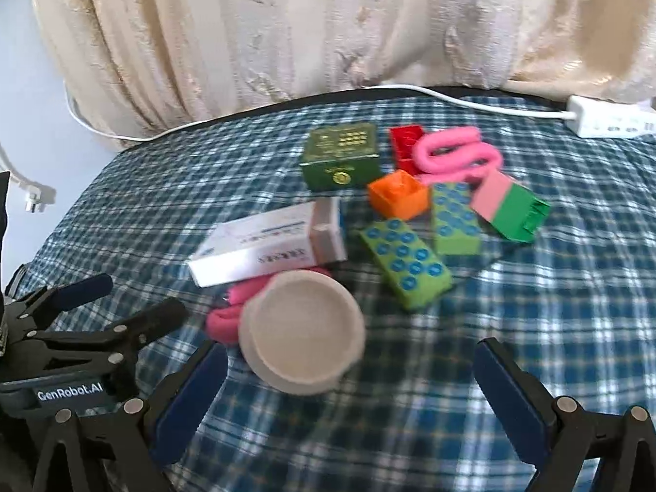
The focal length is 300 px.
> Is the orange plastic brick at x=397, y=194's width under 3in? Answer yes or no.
Yes.
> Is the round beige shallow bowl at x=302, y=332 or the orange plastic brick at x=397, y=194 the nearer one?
The round beige shallow bowl.
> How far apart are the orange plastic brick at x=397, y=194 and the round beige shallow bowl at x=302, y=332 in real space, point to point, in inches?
~4.6in.
